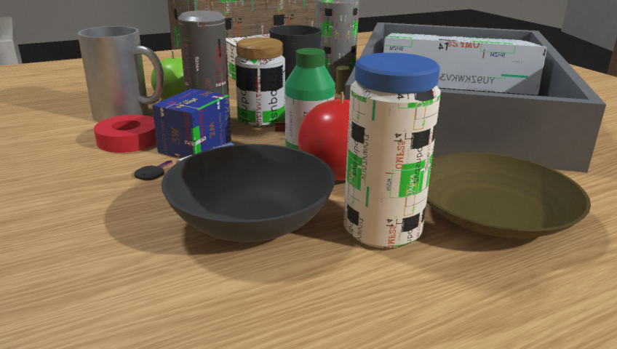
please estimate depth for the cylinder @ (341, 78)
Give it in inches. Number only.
30.3
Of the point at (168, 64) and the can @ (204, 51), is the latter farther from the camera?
No
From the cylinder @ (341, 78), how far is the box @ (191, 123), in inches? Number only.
11.6
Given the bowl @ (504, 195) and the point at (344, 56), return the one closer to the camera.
bowl @ (504, 195)
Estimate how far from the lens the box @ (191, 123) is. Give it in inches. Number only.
21.4
